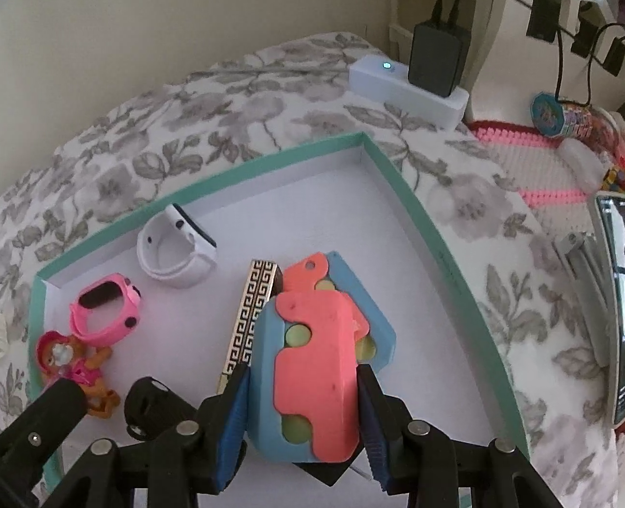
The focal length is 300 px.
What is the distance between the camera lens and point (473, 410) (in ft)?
0.43

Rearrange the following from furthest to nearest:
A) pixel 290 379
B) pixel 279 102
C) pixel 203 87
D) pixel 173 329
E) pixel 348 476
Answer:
pixel 203 87 → pixel 279 102 → pixel 173 329 → pixel 348 476 → pixel 290 379

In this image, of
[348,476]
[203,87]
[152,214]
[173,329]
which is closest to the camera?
[348,476]

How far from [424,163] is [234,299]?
0.582ft

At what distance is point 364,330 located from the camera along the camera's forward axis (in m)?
0.14

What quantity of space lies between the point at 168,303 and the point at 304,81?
0.27 meters

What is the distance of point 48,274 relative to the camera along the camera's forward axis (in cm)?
17.8

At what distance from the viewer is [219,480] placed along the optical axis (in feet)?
0.18

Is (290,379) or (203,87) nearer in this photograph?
(290,379)

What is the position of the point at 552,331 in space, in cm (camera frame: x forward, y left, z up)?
(14.9, -16.5, -4.5)

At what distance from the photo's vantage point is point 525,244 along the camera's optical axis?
0.597 ft

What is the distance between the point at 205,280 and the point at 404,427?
0.495 feet

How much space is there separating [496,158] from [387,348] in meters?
0.22

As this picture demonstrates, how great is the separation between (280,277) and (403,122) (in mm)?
190

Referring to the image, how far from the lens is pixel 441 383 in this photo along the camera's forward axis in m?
0.14

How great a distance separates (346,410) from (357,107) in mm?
261

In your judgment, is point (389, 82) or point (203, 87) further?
point (203, 87)

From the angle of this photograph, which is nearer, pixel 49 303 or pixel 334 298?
pixel 334 298

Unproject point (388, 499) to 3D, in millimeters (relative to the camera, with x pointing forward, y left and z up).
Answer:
(114, -43, -128)

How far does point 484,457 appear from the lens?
0.06m

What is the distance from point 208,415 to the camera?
3.08 inches

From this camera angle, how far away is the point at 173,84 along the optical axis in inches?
13.17

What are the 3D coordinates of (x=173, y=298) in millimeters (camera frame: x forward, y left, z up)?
(179, 91, -28)
